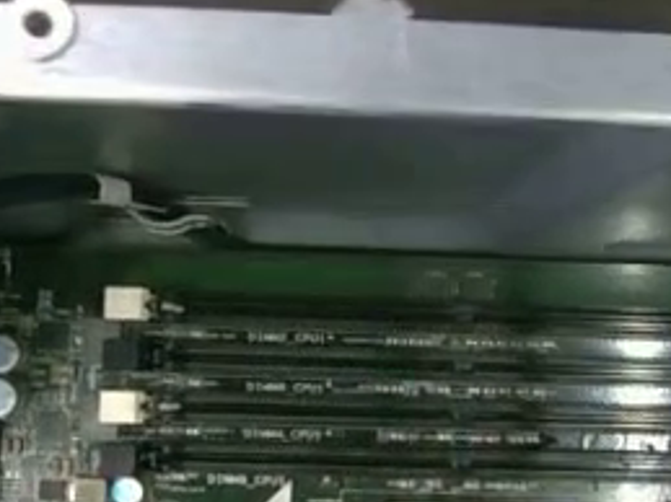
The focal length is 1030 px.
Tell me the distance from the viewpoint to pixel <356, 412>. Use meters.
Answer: 0.220 m
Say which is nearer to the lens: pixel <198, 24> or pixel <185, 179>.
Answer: Pixel <198, 24>
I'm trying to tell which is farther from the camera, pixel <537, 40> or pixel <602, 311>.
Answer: Pixel <602, 311>
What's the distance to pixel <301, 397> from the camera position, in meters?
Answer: 0.219 m
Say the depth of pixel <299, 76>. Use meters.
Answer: 0.073 m
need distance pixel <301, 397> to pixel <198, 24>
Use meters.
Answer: 0.154 m
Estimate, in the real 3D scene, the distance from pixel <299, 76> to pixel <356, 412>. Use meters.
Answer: 0.154 m
